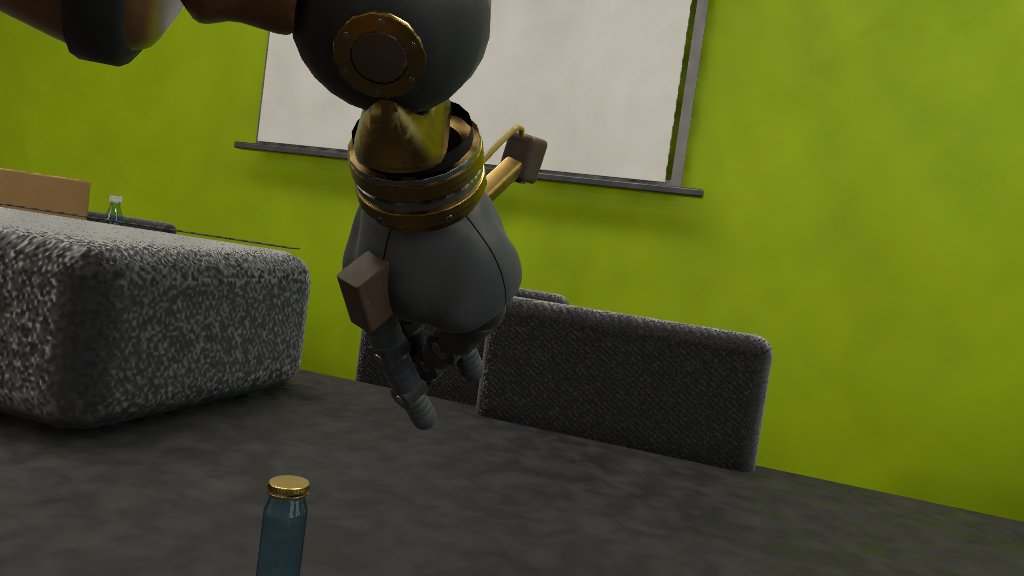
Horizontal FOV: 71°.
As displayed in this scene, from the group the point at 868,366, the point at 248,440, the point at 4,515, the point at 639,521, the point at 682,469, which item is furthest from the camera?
the point at 868,366

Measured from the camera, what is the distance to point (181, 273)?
968 mm

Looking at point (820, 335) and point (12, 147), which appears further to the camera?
point (12, 147)

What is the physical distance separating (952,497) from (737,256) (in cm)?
107.1

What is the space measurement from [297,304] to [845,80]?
2131 mm

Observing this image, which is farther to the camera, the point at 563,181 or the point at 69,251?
the point at 563,181

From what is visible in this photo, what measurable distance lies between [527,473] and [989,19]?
237.9 cm

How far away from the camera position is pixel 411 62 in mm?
250

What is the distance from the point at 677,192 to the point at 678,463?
1.59 meters

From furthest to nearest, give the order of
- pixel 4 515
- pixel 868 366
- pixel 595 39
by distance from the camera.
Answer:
pixel 595 39 → pixel 868 366 → pixel 4 515

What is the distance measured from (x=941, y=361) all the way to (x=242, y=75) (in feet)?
10.01

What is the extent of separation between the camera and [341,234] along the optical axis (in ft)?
10.26

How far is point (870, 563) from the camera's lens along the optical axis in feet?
2.69

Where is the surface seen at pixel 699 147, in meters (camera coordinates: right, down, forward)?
(0.693, -0.519, 2.663)

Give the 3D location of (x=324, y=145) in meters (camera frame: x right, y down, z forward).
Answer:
(-0.807, -0.613, 3.101)

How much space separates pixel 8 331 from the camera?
870 mm

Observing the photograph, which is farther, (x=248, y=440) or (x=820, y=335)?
(x=820, y=335)

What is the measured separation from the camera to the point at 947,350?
2.42 meters

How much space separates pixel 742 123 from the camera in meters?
2.62

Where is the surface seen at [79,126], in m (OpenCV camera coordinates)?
(-2.142, -0.800, 3.570)

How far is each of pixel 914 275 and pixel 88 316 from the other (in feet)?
8.07

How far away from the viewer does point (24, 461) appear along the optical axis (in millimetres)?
777

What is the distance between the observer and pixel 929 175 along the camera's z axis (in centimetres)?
243.4
